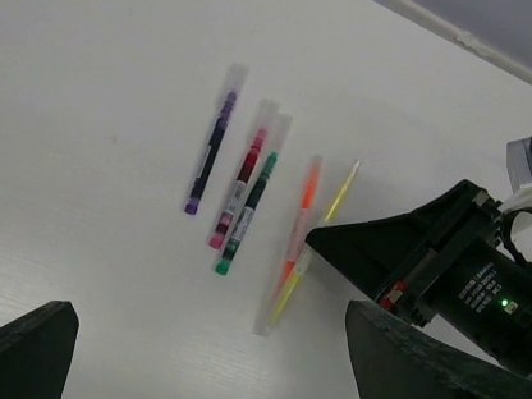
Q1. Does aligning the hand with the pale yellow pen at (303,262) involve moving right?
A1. Yes

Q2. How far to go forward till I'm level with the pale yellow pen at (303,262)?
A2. 17.9 centimetres

